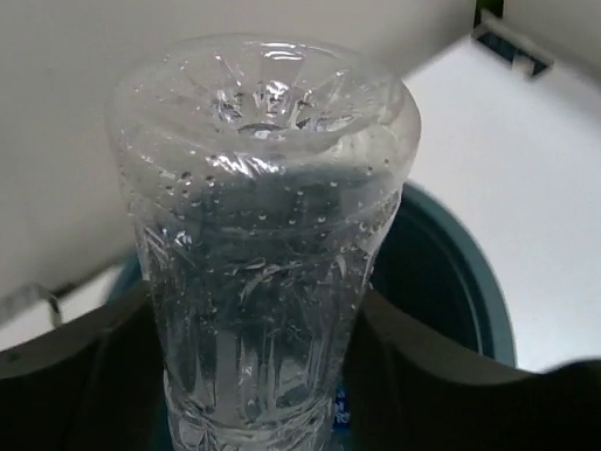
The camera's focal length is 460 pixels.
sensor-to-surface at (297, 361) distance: 109 mm
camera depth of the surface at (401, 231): 277 mm
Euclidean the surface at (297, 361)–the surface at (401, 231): 181 mm
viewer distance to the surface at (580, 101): 534 mm
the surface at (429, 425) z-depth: 62 mm
